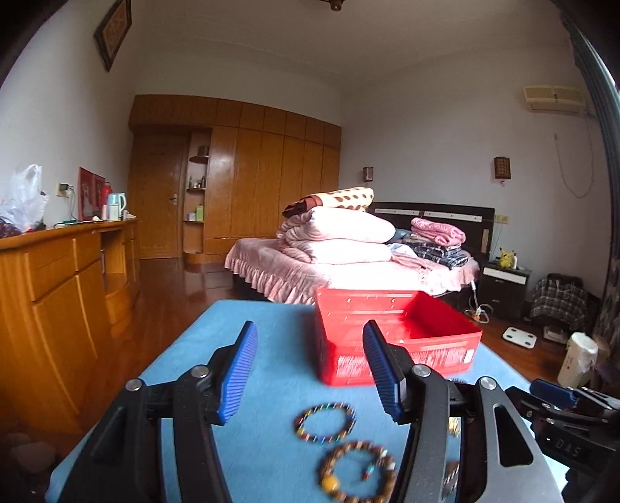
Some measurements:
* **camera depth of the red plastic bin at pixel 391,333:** 0.43 m.
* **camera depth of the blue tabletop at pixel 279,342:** 0.39 m.
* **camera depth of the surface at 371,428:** 0.20 m.
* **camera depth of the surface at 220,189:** 3.16 m.
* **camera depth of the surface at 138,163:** 2.81 m.
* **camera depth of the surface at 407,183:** 2.93 m.
